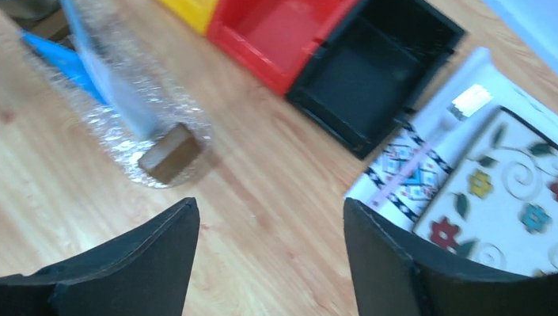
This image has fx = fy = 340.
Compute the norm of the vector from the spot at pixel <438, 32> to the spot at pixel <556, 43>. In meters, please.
0.222 metres.
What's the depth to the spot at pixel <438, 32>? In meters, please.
0.402 metres.
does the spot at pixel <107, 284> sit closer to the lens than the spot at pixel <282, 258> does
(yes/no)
Yes.
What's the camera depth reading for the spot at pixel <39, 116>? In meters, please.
0.396 metres.
